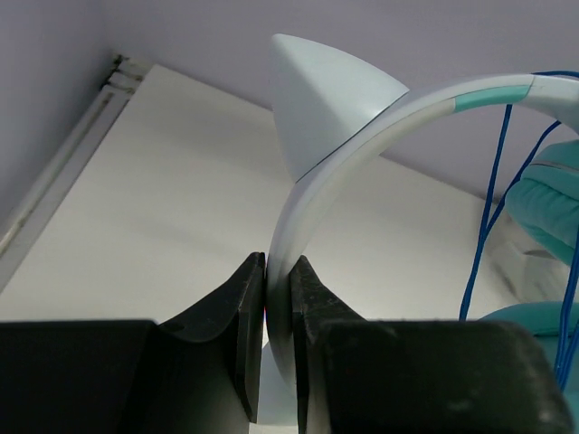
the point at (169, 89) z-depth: 21.6 inches.
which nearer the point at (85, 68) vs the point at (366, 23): The point at (366, 23).
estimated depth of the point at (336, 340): 1.3 inches.
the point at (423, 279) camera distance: 21.0 inches.
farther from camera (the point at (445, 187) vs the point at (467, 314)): The point at (445, 187).
